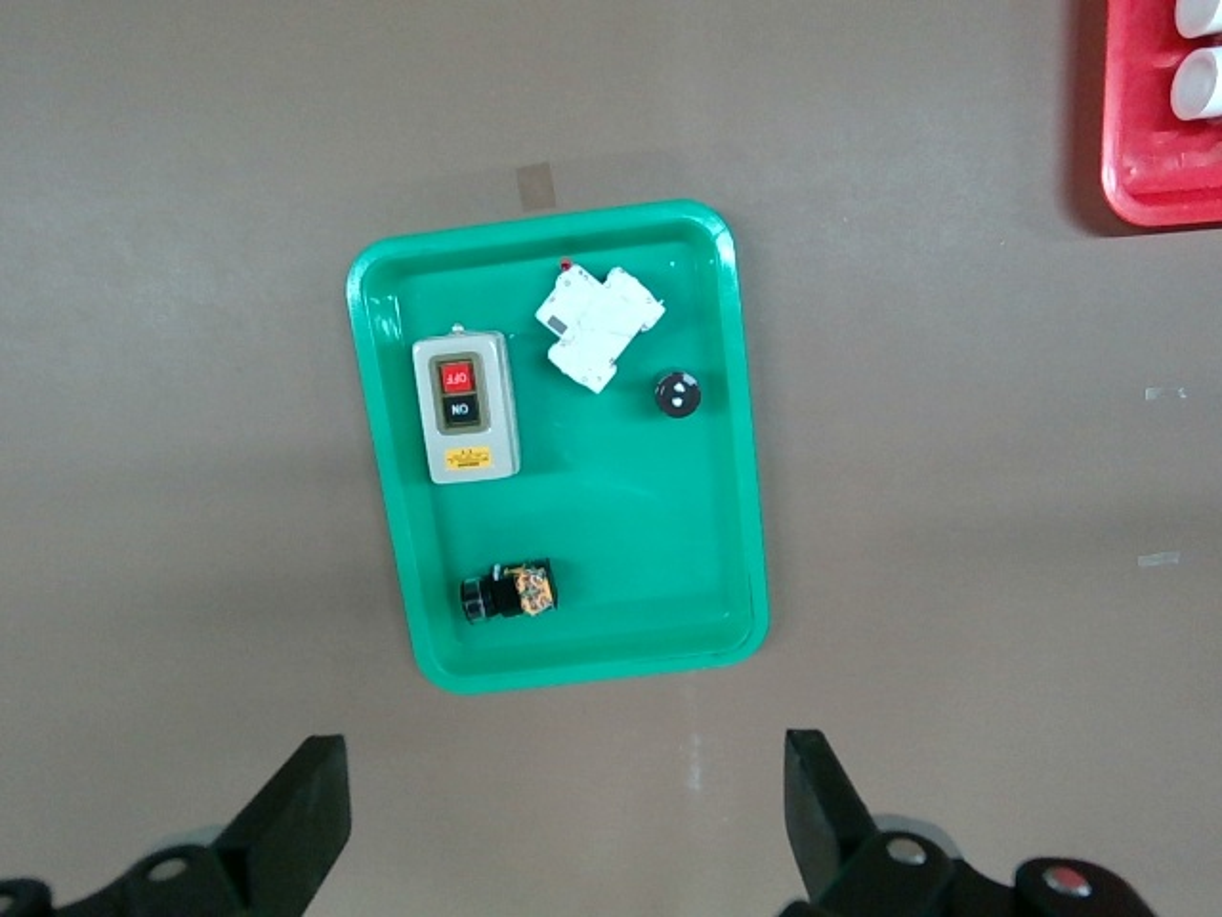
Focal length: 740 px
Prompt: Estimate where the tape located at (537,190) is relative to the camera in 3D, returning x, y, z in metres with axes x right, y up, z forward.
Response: [-0.055, 0.192, 0.512]

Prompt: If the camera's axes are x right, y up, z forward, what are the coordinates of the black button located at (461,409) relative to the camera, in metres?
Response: [-0.103, 0.038, 0.489]

